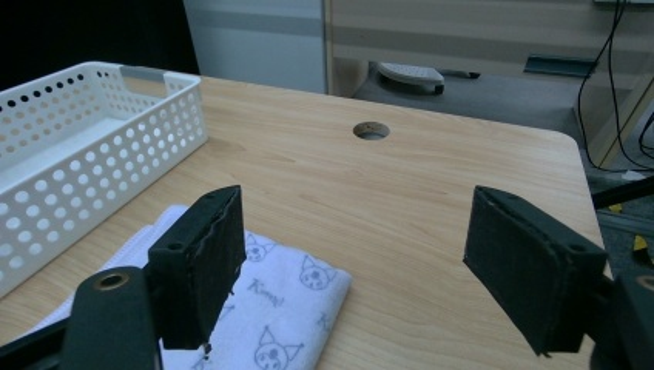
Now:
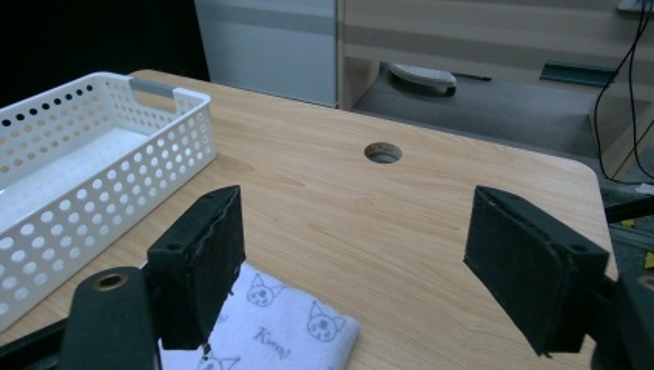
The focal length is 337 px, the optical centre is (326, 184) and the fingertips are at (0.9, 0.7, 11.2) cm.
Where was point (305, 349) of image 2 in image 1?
[298, 297]
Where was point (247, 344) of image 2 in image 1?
[241, 294]
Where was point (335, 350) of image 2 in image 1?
[328, 298]
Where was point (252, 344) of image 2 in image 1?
[246, 294]
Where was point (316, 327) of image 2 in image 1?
[309, 278]
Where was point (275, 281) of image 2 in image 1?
[267, 240]
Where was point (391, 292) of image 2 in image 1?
[381, 250]
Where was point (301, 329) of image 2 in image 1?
[294, 280]
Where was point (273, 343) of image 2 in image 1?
[267, 292]
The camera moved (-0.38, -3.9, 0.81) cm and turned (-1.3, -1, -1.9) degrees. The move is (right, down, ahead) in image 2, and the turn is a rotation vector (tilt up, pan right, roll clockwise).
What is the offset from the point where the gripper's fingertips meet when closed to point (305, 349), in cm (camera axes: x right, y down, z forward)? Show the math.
In image 1: (298, 297)
Lens distortion: small
Corrected for the turn = (298, 297) rotated by (1.3, 1, 1.9) degrees = (301, 288)
Parallax in y = 288 − 349 = -61 px
Pixels from centre = 288 − 184 = 104 px
Depth = (focal length × move down − pixels from centre × move ahead) / parallax = (337 × (-3.9) − 104 × 0.81) / (-61) = (-1314.3 − 84.24) / (-61) = -1398.54 / (-61) = 22.9 cm
Right of the camera = (x − centre x) × depth / focal length = (305 − 326) × 22.9 / 337 = -1.4 cm
Down from the camera = (y − centre y) × depth / focal length = (349 − 184) × 22.9 / 337 = 11.2 cm
From the fingertips = (right, down, depth) − fingertips = (-1.4, 11.2, 22.9) − (0.9, 0.7, 11.2) = (-2.3, 10.5, 11.7) cm
Would the fingertips close on that exact spot? no
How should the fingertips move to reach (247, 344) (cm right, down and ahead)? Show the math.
In image 1: (241, 294)
Lens distortion: small
Corrected for the turn = (241, 294) rotated by (1.3, 1, 1.9) degrees = (244, 282)
Parallax in y = 282 − 344 = -62 px
Pixels from centre = 282 − 184 = 98 px
Depth = (focal length × move down − pixels from centre × move ahead) / parallax = (337 × (-3.9) − 98 × 0.81) / (-62) = (-1314.3 − 79.38) / (-62) = -1393.68 / (-62) = 22.5 cm
Right of the camera = (x − centre x) × depth / focal length = (247 − 326) × 22.5 / 337 = -5.3 cm
Down from the camera = (y − centre y) × depth / focal length = (344 − 184) × 22.5 / 337 = 10.7 cm
From the fingertips = (right, down, depth) − fingertips = (-5.3, 10.7, 22.5) − (0.9, 0.7, 11.2) = (-6.2, 10.0, 11.3) cm
Would the fingertips close on that exact spot? no
